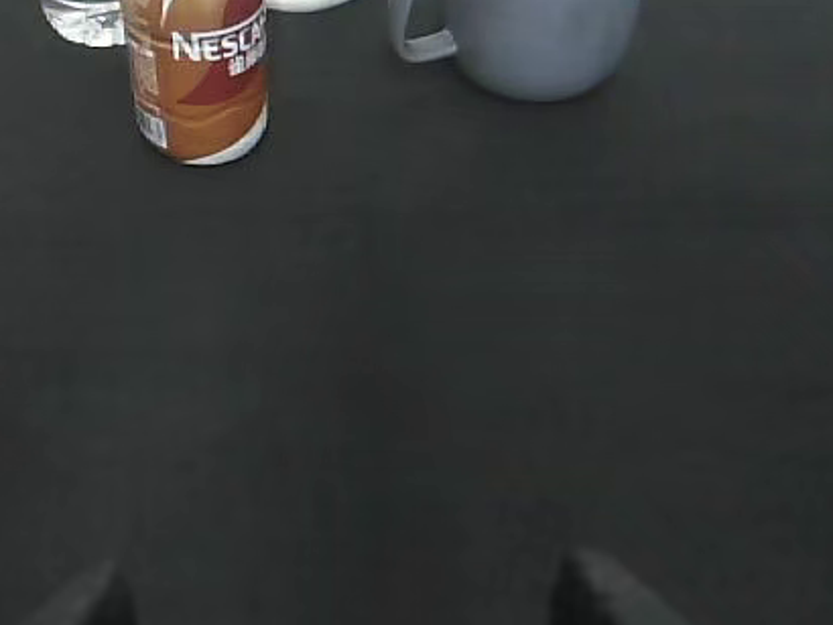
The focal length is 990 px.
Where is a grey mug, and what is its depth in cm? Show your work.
Pixel: (531, 25)
Endpoints: (391, 38), (630, 38)
Size in the image = 630 − 391 = 239 px
Actual size ≈ 9.8 cm
Depth = focal length × actual size ÷ size in the image = 990 × 9.8 ÷ 239 = 40.6 cm
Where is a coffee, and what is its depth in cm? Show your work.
Pixel: (202, 67)
Endpoints: (131, 71), (265, 71)
Size in the image = 265 − 131 = 134 px
Actual size ≈ 4.7 cm
Depth = focal length × actual size ÷ size in the image = 990 × 4.7 ÷ 134 = 34.7 cm
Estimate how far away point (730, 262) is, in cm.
35.7
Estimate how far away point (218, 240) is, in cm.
35.9
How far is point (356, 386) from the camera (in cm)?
31.9
